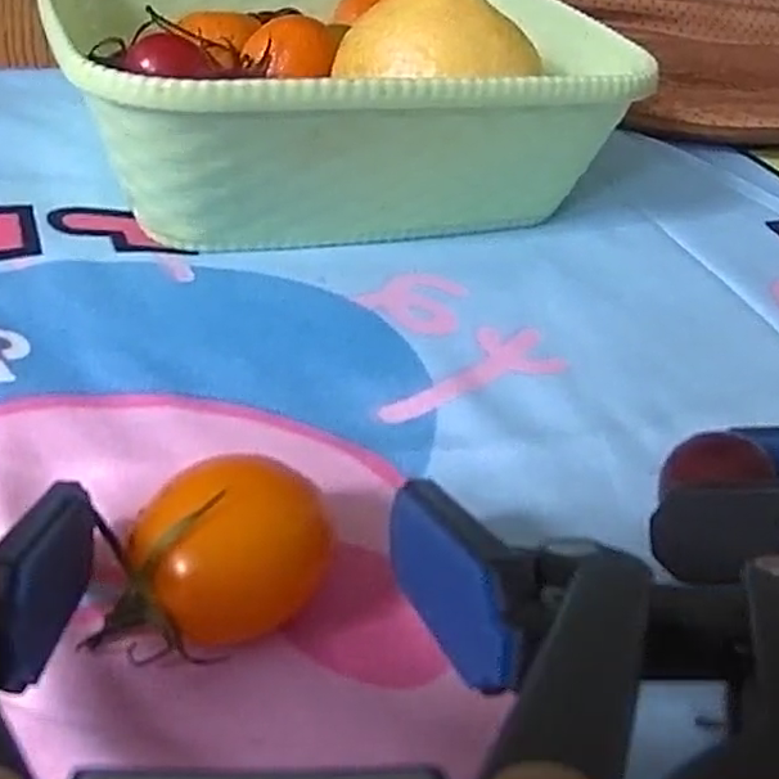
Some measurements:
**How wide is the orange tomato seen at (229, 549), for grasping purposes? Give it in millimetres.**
roughly 33 mm

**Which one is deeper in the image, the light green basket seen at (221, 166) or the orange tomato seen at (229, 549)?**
That would be the light green basket.

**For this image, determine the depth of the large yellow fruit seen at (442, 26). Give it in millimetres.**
That's 256 mm.

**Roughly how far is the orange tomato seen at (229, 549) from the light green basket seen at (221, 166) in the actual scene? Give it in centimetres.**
About 11.2 cm apart.

